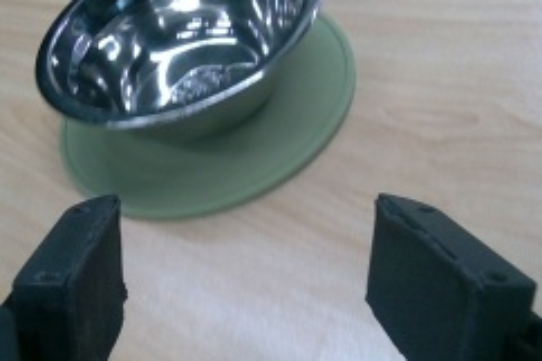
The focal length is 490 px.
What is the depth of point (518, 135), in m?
0.189
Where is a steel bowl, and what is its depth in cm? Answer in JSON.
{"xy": [169, 43], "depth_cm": 27.3}
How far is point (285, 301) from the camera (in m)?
0.180
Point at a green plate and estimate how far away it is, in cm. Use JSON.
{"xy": [175, 180], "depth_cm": 22.6}
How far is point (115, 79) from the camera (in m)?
0.263
